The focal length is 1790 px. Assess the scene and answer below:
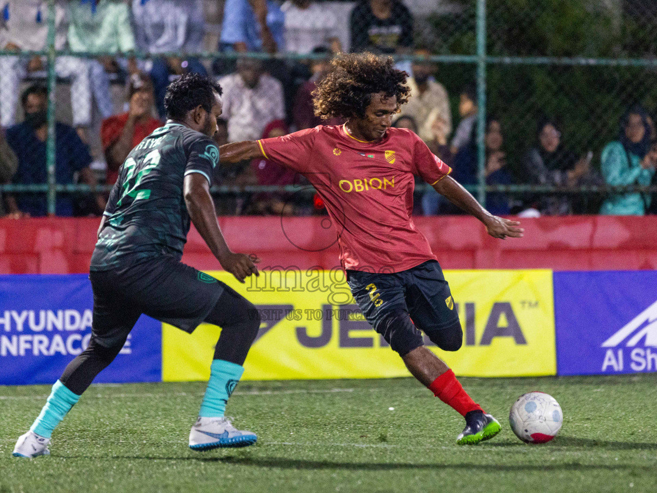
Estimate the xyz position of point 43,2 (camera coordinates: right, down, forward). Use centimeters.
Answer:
(-264, -226, 1649)

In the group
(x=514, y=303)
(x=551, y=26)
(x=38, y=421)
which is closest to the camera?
(x=38, y=421)

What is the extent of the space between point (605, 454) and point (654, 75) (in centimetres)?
920

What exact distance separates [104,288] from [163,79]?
28.3 feet

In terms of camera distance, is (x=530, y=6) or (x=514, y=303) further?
(x=530, y=6)

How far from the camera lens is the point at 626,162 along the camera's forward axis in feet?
55.4

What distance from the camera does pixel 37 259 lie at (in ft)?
48.2

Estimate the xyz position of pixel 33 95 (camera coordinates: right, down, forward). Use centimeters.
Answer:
(-267, -137, 1616)

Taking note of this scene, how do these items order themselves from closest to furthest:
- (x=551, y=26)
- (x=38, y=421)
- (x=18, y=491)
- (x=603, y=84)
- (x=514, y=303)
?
(x=18, y=491)
(x=38, y=421)
(x=514, y=303)
(x=603, y=84)
(x=551, y=26)

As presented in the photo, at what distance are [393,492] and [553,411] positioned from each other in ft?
7.97

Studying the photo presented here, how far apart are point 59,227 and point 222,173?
6.83 feet

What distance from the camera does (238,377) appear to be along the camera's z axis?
857 centimetres

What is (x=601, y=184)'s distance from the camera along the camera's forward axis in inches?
662

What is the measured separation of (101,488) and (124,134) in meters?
9.00

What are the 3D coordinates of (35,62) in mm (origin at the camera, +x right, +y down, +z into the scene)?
(-2756, -1734, 16801)

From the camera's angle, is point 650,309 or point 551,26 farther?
point 551,26

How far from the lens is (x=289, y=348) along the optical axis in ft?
46.6

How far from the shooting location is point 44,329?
13882 millimetres

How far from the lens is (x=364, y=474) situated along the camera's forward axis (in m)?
7.79

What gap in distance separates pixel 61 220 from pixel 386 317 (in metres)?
5.89

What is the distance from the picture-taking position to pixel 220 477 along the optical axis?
7.71 m

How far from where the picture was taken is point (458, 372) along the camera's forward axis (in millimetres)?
14411

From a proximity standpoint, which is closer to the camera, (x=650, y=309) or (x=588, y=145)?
(x=650, y=309)
